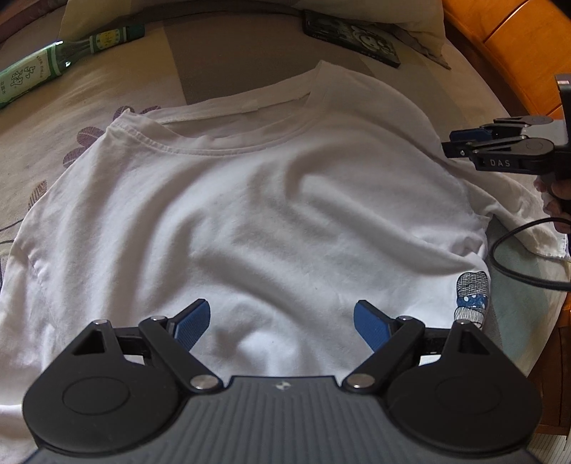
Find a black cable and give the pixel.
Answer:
(503, 269)

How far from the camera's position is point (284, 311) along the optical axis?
6.88 inches

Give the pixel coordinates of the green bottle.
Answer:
[53, 66]

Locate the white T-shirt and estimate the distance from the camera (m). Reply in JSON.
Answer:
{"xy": [271, 214], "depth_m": 0.192}

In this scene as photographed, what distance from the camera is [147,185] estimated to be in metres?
0.18

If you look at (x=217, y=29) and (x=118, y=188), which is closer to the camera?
(x=118, y=188)

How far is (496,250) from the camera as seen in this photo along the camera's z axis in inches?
10.06

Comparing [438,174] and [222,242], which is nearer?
[222,242]

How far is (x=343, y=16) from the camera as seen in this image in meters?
0.30

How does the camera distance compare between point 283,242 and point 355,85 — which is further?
point 355,85

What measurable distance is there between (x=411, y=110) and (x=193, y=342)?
301 mm

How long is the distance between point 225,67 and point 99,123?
0.14 meters

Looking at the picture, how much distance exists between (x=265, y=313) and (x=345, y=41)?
1.193ft

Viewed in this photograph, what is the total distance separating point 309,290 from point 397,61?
14.80 inches

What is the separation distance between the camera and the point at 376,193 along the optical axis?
0.728 feet

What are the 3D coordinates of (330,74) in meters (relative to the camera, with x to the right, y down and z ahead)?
(0.051, -0.179, 0.243)

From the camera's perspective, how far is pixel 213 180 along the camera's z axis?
19.2 cm

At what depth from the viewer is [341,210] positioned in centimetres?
20.4

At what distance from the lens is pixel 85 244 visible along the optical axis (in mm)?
158

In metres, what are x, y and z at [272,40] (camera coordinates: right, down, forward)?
(-0.013, -0.249, 0.263)
